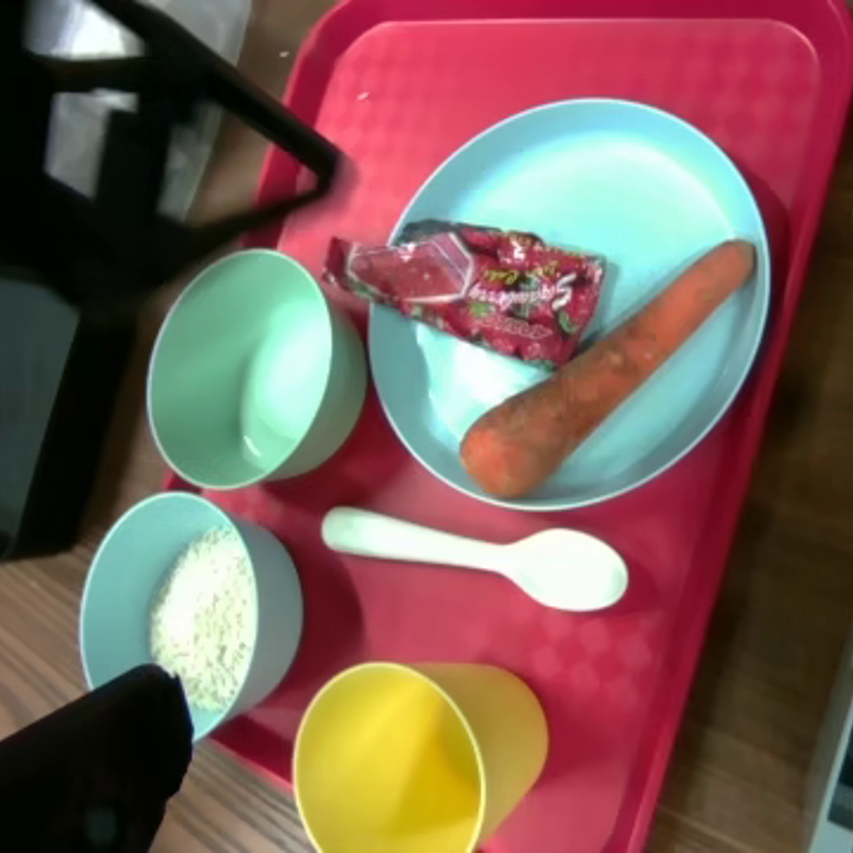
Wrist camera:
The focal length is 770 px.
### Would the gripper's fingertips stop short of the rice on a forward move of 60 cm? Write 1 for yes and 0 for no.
0

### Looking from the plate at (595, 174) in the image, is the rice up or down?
down

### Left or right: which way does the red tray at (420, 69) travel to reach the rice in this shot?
left

